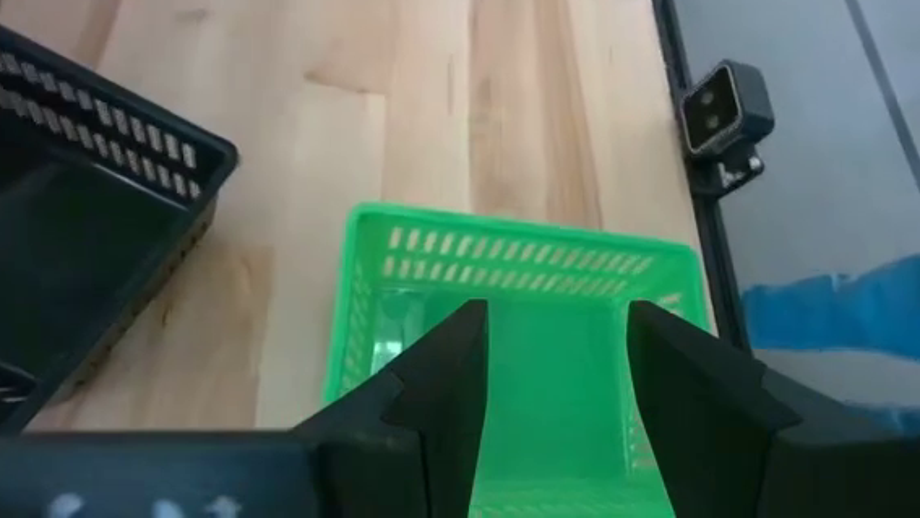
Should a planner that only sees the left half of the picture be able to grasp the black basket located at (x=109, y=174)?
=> yes
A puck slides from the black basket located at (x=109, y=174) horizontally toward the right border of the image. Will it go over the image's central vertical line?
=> yes
